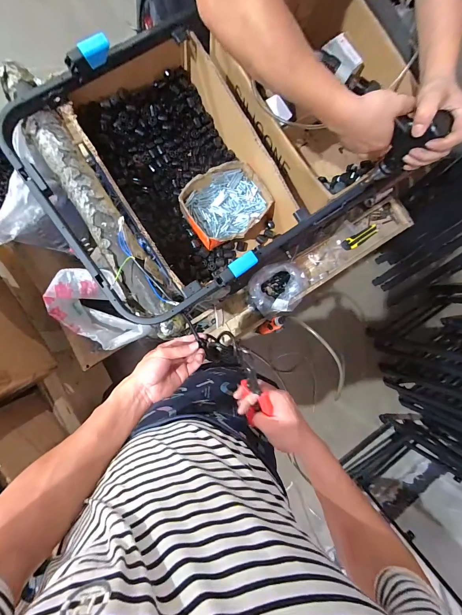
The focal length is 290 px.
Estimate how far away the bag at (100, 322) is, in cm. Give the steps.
Opposite edges: (57, 272), (135, 341)
True span parallel to the image plane ≈ 25.6 cm
Span in pixels = √((135 - 57)² + (341 - 272)²) = 104 px
Distance from the camera = focal length · true span / span in pixels = 290 · 25.6 / 104 = 71.4 cm
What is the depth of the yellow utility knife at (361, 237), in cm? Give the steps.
Opposite edges: (342, 248), (377, 228)
True span parallel to the image plane ≈ 13.4 cm
Span in pixels = √((377 - 342)² + (248 - 228)²) = 40 px
Distance from the camera = focal length · true span / span in pixels = 290 · 13.4 / 40 = 97.2 cm
